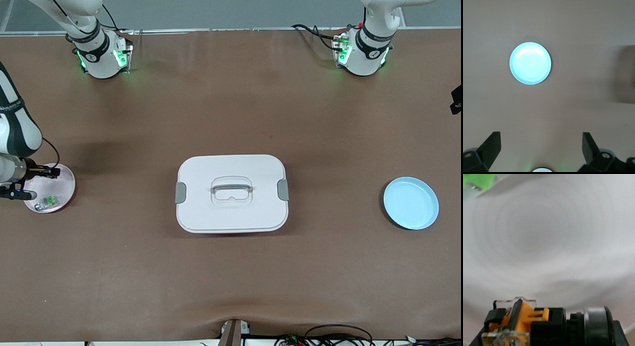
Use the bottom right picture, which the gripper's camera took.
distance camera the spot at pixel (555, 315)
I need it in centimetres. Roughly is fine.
13cm
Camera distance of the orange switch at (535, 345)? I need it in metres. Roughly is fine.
0.13m
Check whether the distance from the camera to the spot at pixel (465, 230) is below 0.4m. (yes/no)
yes
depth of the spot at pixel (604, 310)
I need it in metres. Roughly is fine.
0.14m
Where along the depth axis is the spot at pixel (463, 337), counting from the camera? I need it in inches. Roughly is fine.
7in
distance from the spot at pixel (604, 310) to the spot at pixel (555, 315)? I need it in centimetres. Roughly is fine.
3cm
